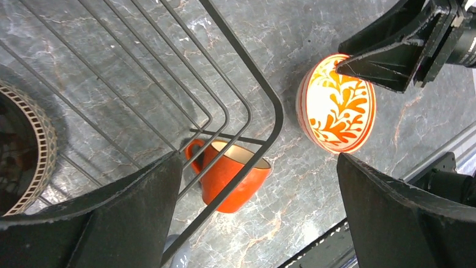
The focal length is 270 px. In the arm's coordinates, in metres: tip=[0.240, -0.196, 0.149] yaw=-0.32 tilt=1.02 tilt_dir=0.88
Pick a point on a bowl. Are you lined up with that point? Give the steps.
Bowl: at (336, 108)
Spot straight below the gripper: (218, 151)
Offset right in the image ≈ 0.184 m
Offset up in the image ≈ 0.045 m
Image right, in the arm's axes = (cos(yaw), sin(yaw)) = (cos(-0.32), sin(-0.32)) = (0.949, -0.315)
Image up, in the arm's axes = (-sin(yaw), cos(yaw)) = (0.315, 0.949)
Move = offset right * image right + offset up * image up = 0.184 * (0.949, -0.315) + 0.045 * (0.315, 0.949) = (0.189, -0.015) m
New position = tip + move = (0.240, -0.196) + (0.189, -0.015) = (0.429, -0.211) m
Length of the move = sqrt(0.189^2 + (-0.015)^2) = 0.190 m
Lined up (within 0.02 m)? 0.190 >= 0.02, so no
